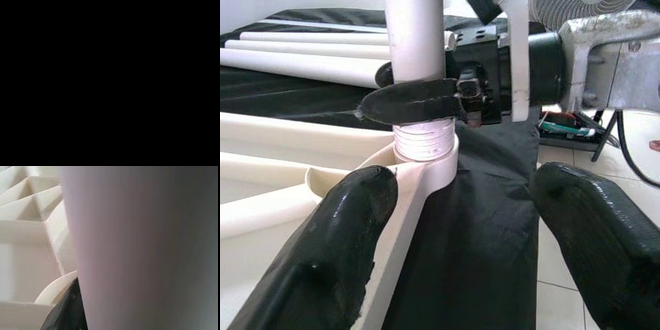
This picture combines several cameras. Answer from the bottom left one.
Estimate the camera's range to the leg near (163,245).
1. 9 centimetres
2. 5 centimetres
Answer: 2
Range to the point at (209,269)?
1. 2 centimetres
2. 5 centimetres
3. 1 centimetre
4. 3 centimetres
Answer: 2
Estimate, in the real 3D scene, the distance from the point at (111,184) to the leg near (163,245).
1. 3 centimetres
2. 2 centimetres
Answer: 2
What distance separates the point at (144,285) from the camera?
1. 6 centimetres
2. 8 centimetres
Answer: 1
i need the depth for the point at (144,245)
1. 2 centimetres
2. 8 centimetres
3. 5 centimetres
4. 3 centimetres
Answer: 3
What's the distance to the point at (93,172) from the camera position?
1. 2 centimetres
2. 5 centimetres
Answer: 2
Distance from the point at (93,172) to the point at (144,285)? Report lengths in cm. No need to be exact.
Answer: 3 centimetres
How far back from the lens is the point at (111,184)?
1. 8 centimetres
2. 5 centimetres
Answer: 2
